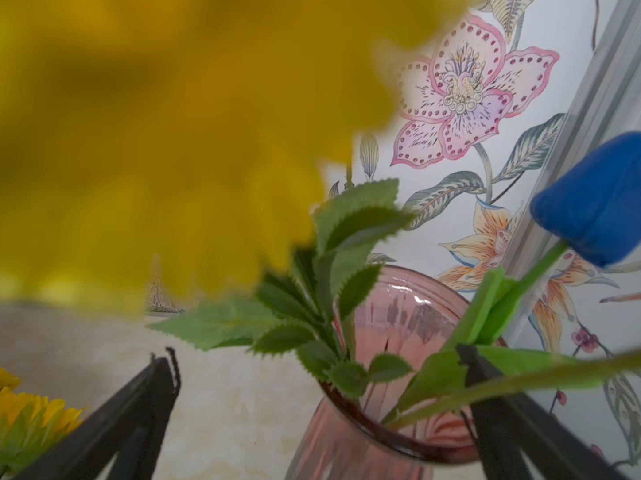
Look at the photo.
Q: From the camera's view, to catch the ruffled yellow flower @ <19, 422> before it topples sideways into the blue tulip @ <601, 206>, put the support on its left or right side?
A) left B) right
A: B
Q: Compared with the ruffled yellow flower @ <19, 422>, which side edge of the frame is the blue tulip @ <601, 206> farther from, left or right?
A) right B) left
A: B
